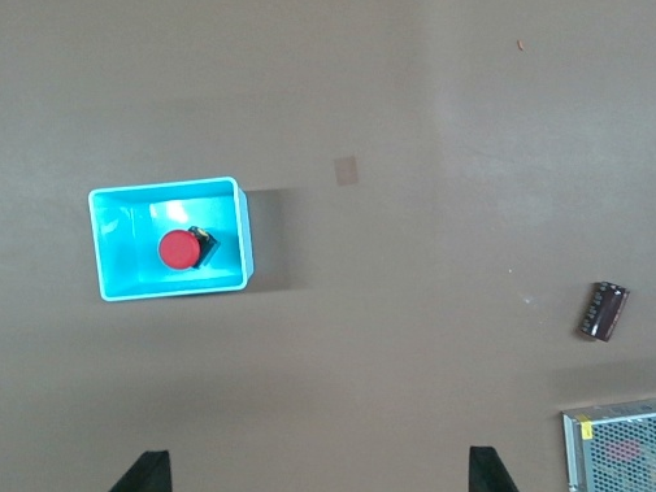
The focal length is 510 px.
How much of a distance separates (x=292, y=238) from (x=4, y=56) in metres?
0.367

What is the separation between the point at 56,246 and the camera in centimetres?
57.0

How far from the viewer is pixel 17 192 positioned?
1.873 ft

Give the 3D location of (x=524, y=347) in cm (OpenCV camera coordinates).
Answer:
(21.9, 11.3, 54.6)

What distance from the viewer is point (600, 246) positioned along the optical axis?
53.9 centimetres

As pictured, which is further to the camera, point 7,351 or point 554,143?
point 7,351

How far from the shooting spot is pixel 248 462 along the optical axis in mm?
565

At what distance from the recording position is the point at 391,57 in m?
0.547

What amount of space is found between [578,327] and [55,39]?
65.3 cm

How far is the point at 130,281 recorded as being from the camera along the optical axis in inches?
21.39

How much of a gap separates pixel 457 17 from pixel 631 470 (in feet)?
1.716

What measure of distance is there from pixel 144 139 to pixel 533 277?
45.1cm

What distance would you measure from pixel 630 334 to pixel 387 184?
320mm

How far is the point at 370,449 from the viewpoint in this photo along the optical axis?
0.558 m

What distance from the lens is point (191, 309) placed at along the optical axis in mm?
564

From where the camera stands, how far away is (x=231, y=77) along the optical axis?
0.556m

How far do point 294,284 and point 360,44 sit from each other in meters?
0.269

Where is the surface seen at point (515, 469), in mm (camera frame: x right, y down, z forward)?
(213, 255, 550)

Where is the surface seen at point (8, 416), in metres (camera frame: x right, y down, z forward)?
(-0.362, 0.194, 0.577)
